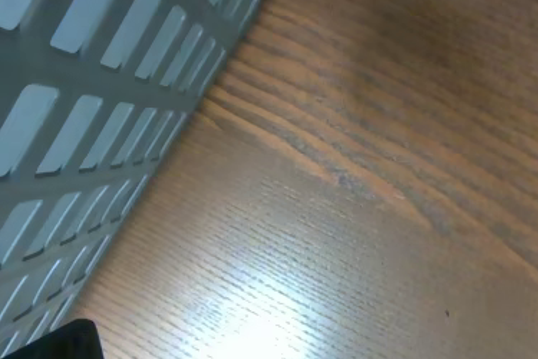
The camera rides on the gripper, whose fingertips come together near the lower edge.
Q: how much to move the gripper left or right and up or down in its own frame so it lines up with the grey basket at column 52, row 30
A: left: 6.6 cm, then up: 5.6 cm
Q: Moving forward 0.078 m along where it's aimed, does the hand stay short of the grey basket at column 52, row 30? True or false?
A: false
